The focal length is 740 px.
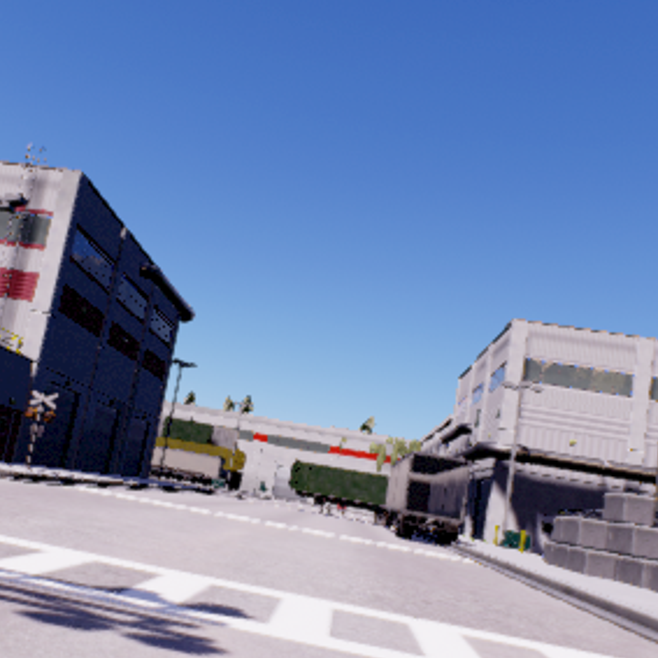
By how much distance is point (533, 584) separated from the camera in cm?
1786

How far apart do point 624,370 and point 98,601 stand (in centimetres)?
4965

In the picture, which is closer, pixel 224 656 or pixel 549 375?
pixel 224 656

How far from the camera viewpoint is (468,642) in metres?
7.63

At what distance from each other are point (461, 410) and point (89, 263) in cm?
4225

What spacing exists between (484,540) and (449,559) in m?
25.4

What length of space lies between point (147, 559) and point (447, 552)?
21768mm

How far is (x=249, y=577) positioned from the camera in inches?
375

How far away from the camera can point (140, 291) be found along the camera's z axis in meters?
50.2

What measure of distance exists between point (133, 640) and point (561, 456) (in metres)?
46.5

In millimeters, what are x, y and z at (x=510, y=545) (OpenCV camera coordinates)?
(10243, 12573, 43385)

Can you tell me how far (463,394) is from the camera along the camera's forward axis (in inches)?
2813

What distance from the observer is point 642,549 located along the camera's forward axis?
23656 mm

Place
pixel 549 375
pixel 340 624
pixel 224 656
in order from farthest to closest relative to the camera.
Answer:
pixel 549 375
pixel 340 624
pixel 224 656

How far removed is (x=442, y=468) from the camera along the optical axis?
4094 centimetres

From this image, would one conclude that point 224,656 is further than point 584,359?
No

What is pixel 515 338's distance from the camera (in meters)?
51.3

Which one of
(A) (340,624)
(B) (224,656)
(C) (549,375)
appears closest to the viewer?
(B) (224,656)

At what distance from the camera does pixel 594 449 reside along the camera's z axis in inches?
1959

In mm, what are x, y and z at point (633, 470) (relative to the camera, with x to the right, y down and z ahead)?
(18684, 8995, 47909)

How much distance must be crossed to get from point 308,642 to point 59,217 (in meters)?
34.5

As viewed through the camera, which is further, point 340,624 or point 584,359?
point 584,359

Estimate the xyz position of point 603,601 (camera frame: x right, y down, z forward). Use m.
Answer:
(5.10, 5.17, 14.31)
